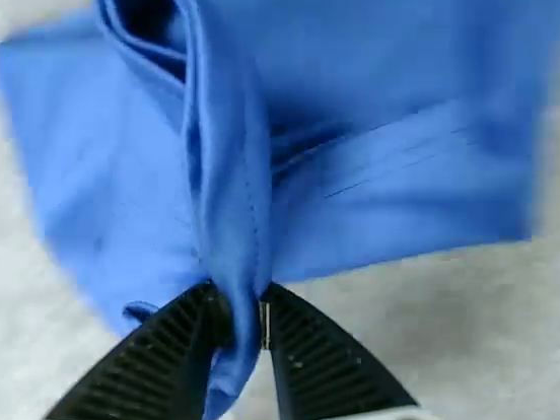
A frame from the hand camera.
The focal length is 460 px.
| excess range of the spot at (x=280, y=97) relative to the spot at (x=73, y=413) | 11.9 cm. |
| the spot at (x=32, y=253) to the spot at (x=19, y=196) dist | 2.9 cm. |
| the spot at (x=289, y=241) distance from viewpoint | 21.3 cm. |
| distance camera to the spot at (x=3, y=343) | 24.0 cm. |
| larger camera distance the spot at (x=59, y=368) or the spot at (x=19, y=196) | The spot at (x=59, y=368). |
